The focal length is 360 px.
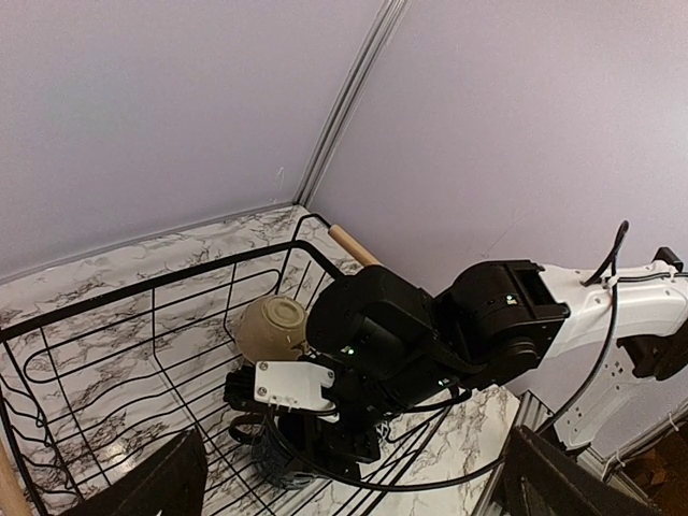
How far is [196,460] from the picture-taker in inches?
3.43

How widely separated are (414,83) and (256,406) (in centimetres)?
68.6

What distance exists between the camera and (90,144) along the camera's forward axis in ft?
1.34

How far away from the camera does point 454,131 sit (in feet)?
2.21

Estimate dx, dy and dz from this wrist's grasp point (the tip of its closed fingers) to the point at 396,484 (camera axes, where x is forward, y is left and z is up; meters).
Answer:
(0.352, -0.063, -0.255)

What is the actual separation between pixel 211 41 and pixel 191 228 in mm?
356

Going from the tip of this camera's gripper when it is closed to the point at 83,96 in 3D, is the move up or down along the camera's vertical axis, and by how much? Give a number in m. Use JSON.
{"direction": "up", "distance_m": 0.276}

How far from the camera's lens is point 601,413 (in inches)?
15.11

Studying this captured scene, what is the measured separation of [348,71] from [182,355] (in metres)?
0.66

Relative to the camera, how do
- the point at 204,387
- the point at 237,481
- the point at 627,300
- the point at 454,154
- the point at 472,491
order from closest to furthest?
the point at 627,300, the point at 237,481, the point at 204,387, the point at 472,491, the point at 454,154

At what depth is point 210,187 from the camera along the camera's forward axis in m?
0.66

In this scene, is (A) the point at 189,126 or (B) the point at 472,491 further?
(A) the point at 189,126

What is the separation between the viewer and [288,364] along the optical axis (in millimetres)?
284

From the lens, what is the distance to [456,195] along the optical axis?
0.71 metres

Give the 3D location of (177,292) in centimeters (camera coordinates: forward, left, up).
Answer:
(53.5, 27.6, -4.4)

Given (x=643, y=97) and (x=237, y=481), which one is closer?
(x=237, y=481)

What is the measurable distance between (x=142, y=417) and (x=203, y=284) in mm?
258

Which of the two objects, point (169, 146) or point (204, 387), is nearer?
point (204, 387)

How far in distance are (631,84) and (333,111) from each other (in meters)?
0.63

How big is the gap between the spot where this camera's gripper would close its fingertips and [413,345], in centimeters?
14.4

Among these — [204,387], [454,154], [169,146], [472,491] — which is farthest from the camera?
[454,154]

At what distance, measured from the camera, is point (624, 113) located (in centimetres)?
47.3

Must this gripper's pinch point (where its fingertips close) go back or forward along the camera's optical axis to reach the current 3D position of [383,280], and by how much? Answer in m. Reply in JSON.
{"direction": "forward", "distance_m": 0.136}

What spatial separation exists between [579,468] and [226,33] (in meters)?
0.61

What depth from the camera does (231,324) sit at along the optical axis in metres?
0.54

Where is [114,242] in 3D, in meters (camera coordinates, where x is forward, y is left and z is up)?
(0.548, 0.417, 0.040)

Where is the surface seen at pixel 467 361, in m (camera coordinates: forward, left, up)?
(0.228, -0.078, -0.064)
